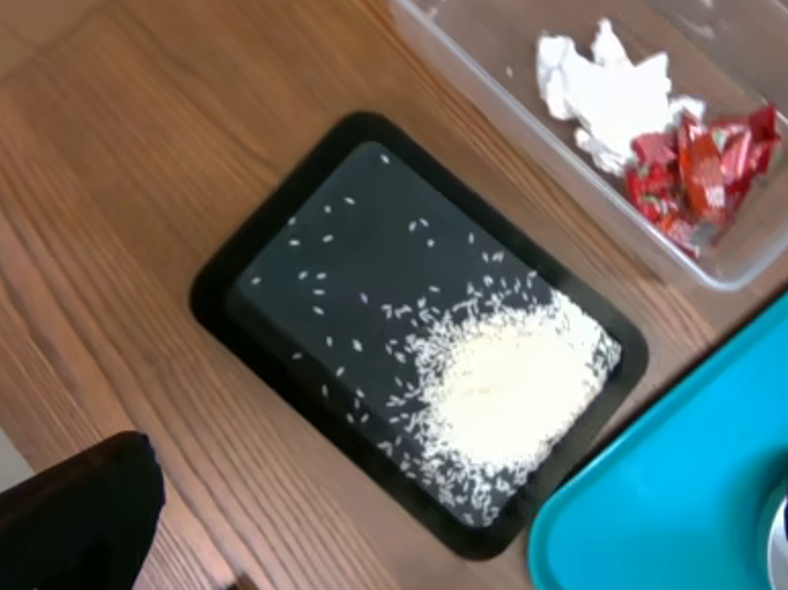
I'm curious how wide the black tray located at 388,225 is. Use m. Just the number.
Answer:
0.196
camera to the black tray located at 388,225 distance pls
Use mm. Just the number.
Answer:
487
